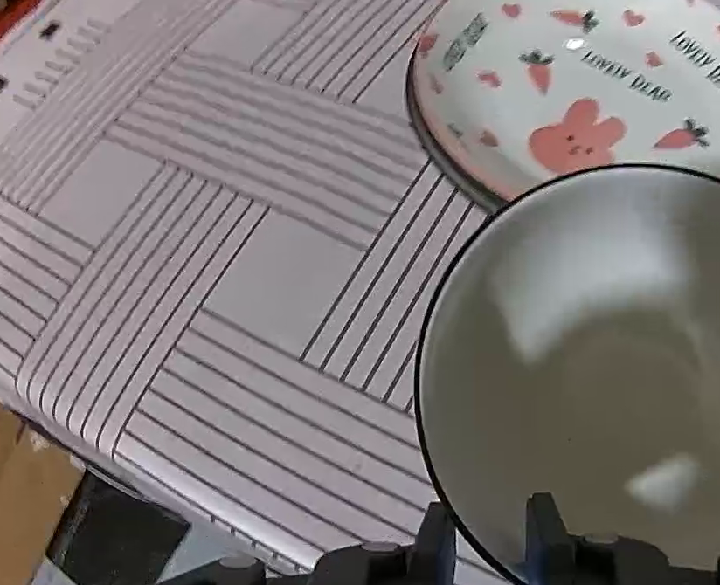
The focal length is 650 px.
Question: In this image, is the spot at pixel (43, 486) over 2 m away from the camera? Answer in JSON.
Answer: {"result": false}

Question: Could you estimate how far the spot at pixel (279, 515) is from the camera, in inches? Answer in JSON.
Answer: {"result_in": 9.9}

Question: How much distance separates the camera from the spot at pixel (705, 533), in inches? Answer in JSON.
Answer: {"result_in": 5.8}

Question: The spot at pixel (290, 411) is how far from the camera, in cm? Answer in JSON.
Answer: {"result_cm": 27.3}

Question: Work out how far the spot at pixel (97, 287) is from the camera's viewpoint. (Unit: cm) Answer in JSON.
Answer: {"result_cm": 31.1}

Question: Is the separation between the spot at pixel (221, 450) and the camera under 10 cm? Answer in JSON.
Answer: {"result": false}

